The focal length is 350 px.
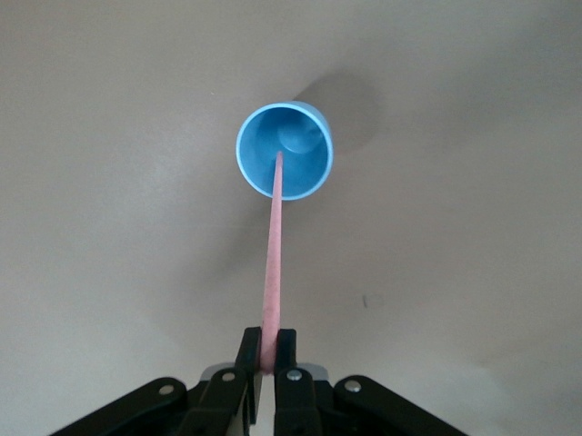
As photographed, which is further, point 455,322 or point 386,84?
point 455,322

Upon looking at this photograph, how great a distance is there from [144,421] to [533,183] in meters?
0.401

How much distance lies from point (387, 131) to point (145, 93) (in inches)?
10.20

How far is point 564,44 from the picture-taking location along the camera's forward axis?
0.307 m

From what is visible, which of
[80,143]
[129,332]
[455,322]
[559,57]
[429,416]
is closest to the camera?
[429,416]

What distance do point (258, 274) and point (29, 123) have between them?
0.325 metres

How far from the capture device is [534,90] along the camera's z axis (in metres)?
0.324

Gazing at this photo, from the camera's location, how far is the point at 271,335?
15.8 cm

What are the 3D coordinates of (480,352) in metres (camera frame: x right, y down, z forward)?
(0.244, 0.174, 0.454)

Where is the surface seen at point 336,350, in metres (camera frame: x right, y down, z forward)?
(0.059, 0.182, 0.487)

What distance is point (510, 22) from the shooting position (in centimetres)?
30.6

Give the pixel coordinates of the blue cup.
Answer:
(285, 150)

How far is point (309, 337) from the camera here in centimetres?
48.4

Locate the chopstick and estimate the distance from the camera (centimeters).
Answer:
(274, 264), 20.6 centimeters

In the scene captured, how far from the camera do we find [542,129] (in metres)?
0.337

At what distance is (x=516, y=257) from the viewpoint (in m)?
0.395

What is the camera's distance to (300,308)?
0.466 metres

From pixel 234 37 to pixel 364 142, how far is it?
16.5 centimetres
